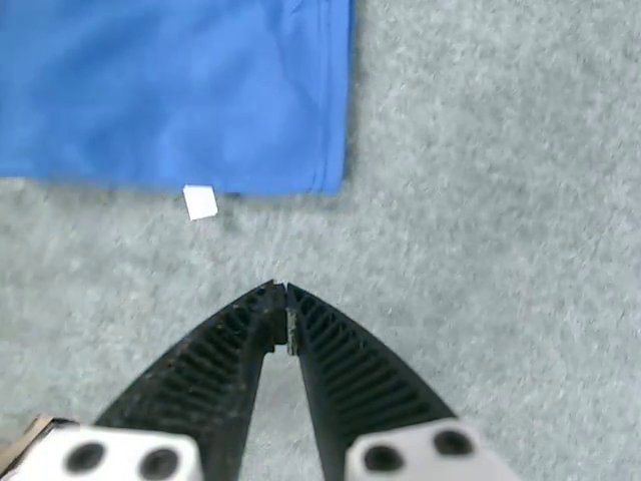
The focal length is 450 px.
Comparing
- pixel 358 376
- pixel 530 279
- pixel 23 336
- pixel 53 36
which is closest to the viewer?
pixel 358 376

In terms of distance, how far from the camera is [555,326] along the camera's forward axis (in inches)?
12.95

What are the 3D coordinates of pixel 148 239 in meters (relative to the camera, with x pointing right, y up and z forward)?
(-0.097, -0.003, 0.266)

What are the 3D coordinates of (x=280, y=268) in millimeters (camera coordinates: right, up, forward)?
(-22, -20, 283)

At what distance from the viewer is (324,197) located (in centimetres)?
28.1

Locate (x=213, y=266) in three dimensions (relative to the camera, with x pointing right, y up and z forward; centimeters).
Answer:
(-6.2, -1.9, 27.5)

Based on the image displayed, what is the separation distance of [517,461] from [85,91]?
0.38 meters

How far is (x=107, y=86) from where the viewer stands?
9.22 inches

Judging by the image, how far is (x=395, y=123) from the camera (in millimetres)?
282

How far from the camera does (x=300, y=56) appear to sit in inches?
9.68

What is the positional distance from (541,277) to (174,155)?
25.6 cm

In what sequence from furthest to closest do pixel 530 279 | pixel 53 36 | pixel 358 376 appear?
1. pixel 530 279
2. pixel 53 36
3. pixel 358 376

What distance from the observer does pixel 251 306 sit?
0.12 metres

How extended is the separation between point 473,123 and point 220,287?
18.9 cm

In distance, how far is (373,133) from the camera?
11.04 inches

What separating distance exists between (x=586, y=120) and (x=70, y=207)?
329mm

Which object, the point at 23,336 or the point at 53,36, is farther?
the point at 23,336

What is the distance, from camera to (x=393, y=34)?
0.27 m

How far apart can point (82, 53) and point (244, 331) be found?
19.2cm

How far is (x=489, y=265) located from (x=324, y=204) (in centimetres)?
12.3

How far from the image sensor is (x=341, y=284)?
293mm

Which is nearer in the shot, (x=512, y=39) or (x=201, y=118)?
(x=201, y=118)

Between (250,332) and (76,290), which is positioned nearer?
(250,332)
